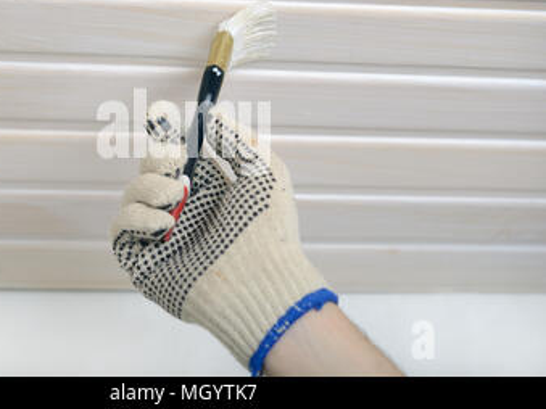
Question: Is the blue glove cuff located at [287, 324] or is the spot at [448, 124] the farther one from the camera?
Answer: spot at [448, 124]

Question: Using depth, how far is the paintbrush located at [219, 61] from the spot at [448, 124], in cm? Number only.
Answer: 20.8

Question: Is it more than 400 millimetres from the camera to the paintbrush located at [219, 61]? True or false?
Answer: true

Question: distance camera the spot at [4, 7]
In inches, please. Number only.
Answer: 28.6

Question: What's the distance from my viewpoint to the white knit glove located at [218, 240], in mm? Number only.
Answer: 739

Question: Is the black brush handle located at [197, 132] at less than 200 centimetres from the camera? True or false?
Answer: true

